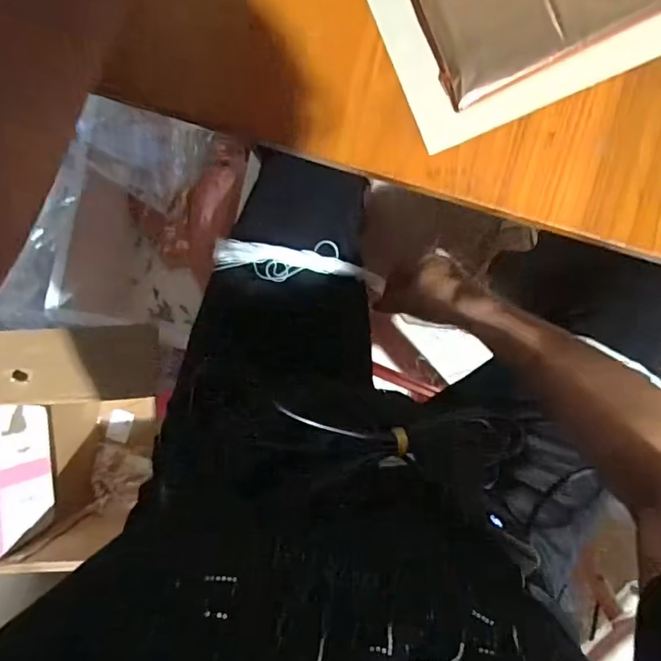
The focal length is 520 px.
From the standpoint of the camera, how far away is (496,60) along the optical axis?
0.982ft

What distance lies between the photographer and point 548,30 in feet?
0.970

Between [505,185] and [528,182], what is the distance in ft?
0.045

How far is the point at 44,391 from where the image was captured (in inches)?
29.67

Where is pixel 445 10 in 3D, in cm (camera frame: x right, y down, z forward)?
(6.5, -18.2, 29.8)

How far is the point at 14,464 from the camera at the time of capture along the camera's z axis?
0.775 m

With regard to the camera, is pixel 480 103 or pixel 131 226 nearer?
pixel 480 103

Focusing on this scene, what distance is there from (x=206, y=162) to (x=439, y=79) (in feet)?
2.353

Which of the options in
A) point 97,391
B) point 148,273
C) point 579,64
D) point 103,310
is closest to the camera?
point 579,64

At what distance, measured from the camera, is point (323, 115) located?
0.316 metres

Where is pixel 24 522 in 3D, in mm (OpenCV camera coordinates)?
(-460, 289, 788)

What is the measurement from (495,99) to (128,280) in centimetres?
82.5

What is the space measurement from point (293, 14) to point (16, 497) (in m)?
0.778

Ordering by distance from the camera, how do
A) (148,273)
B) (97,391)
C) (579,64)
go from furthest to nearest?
1. (148,273)
2. (97,391)
3. (579,64)

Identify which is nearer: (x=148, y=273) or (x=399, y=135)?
(x=399, y=135)

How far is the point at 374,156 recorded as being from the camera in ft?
1.041

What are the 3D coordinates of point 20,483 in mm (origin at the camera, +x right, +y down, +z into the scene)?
(-464, 229, 785)

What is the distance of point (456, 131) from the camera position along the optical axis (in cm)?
31.2

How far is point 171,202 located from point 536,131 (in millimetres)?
779

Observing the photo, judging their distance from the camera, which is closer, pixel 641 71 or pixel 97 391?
pixel 641 71

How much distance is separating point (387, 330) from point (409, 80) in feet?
2.433

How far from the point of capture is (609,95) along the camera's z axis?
0.309m

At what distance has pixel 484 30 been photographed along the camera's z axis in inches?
11.77
